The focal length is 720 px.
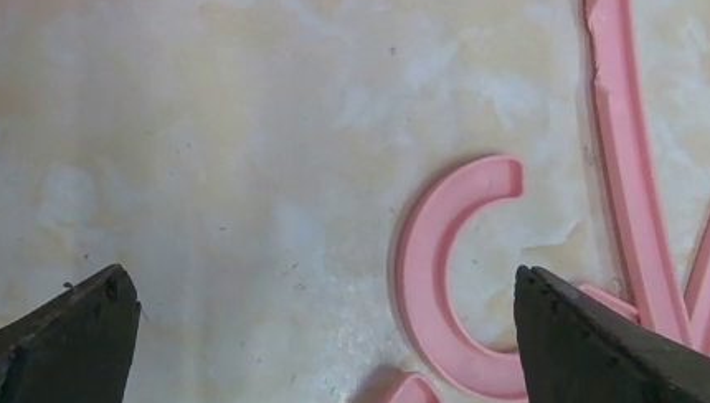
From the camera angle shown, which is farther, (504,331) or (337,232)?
(504,331)

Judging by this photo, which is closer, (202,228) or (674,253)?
(202,228)

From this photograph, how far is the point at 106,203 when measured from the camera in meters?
0.189

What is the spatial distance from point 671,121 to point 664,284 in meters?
0.062

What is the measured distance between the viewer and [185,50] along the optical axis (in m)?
0.201

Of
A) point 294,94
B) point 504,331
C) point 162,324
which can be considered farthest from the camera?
point 504,331

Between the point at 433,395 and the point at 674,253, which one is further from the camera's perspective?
the point at 674,253

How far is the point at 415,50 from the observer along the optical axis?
0.231 m

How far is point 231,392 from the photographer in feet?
0.650

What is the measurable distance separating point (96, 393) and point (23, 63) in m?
0.103

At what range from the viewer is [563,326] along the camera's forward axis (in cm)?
12.2

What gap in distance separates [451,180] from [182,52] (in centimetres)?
9.3

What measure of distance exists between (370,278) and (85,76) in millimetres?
101

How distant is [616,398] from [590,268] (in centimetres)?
15.7

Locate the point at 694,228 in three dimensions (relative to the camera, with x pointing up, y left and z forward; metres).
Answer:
(-0.010, -0.127, 0.272)

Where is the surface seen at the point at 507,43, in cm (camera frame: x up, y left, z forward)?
(5.4, -5.2, 24.6)

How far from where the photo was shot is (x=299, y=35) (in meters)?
0.216

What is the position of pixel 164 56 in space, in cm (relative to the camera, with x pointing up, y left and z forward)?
(4.1, 5.4, 19.9)

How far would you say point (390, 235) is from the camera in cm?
22.2

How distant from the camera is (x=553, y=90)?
0.252 meters

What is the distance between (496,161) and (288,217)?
0.075 metres

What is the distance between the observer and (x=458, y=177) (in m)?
0.233

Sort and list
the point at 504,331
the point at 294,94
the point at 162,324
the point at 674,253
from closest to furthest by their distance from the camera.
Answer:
the point at 162,324 < the point at 294,94 < the point at 504,331 < the point at 674,253
